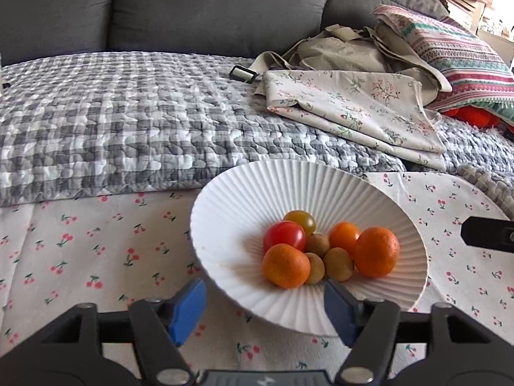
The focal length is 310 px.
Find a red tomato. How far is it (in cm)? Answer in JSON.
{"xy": [284, 235], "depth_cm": 26.4}
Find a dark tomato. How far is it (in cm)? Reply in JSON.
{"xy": [299, 220], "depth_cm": 29.1}
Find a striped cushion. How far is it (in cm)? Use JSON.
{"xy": [466, 59], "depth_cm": 54.4}
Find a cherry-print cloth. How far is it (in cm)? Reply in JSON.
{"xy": [38, 257], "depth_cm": 23.6}
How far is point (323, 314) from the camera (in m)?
0.216
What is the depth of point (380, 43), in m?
0.646
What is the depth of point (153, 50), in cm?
67.5
